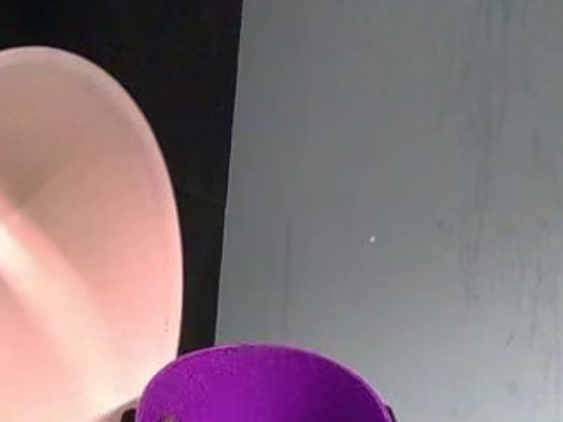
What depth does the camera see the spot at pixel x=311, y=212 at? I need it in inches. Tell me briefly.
The distance between the lens and the spot at pixel x=311, y=212 is 29.7 in.
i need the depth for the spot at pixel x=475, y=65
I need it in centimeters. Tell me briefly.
The spot at pixel x=475, y=65 has a depth from the camera of 71.8 cm.
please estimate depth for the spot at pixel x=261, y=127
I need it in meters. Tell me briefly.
The spot at pixel x=261, y=127 sits 0.784 m from the camera.
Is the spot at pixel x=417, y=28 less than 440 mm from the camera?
Nope.
